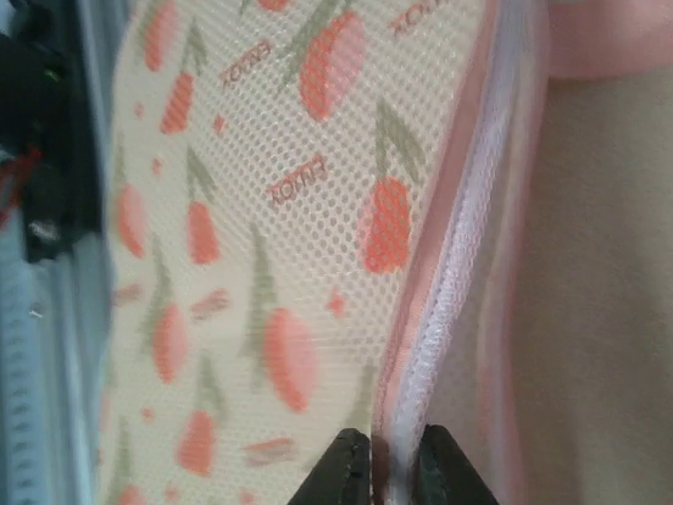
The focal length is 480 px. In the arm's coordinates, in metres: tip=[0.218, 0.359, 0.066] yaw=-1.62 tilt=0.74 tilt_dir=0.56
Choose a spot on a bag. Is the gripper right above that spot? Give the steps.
Bag: at (383, 234)
Spot straight below the gripper: (393, 456)
Error right in the picture ≈ -0.009 m
Error up in the picture ≈ 0.050 m
Picture right, in the arm's axes = (cos(yaw), sin(yaw)) = (cos(-1.62), sin(-1.62)) = (-0.049, -0.999)
Picture up, in the arm's axes = (-sin(yaw), cos(yaw)) = (0.999, -0.049)
Move = error right × picture right + error up × picture up = -0.009 × (-0.049, -0.999) + 0.050 × (0.999, -0.049) = (0.050, 0.007) m
New position = tip + move = (0.218, 0.359) + (0.050, 0.007) = (0.268, 0.366) m
Distance to move = √(0.050² + 0.007²) = 0.050 m
Lined up (within 0.02 m)? 0.050 ≥ 0.02, so no
